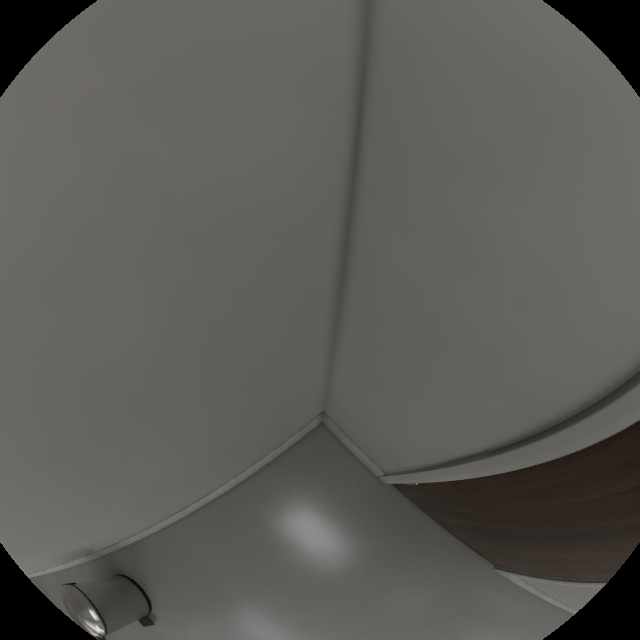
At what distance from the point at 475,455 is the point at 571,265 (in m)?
0.333

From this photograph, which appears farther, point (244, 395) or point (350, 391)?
point (350, 391)

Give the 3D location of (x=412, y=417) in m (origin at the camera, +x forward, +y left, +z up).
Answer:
(0.385, -0.171, -0.180)

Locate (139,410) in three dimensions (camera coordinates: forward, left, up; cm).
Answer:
(20.8, 21.6, -10.8)

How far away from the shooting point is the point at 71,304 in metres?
0.101

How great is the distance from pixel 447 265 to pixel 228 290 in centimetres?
21.2

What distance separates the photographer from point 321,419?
89.9 centimetres

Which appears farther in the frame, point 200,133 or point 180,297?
point 180,297

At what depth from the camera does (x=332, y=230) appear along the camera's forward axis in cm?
26.2

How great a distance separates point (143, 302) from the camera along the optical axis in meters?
0.153

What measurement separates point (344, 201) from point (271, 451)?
2.719 ft

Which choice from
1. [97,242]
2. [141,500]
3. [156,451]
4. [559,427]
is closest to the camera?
[97,242]

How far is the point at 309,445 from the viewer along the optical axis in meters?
0.865

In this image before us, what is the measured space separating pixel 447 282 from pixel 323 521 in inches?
36.74

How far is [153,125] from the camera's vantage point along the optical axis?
0.262 feet

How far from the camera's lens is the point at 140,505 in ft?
1.114

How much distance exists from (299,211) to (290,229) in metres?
0.020

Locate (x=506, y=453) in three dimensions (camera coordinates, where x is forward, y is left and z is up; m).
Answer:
(0.210, -0.253, -0.181)

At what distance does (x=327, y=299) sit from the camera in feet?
1.169

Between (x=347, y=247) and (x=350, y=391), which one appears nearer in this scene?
(x=347, y=247)

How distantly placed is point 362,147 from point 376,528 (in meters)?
1.096

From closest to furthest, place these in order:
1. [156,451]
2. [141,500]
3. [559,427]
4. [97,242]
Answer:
[97,242] < [559,427] < [156,451] < [141,500]

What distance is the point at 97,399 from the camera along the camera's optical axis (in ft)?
0.506
